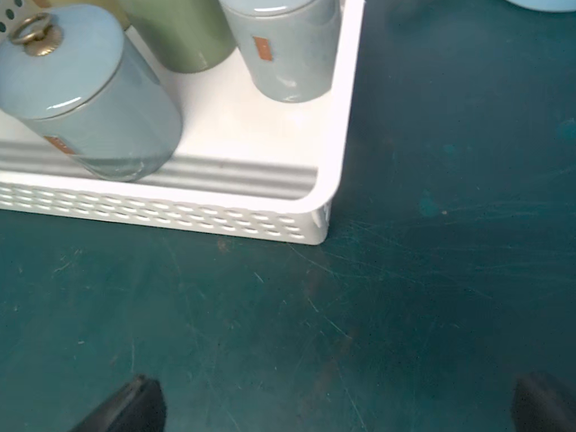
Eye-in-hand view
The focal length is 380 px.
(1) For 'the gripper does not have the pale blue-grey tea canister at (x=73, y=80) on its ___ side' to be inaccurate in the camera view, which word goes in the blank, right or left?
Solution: left
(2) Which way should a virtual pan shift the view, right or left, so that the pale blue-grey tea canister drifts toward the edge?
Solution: right
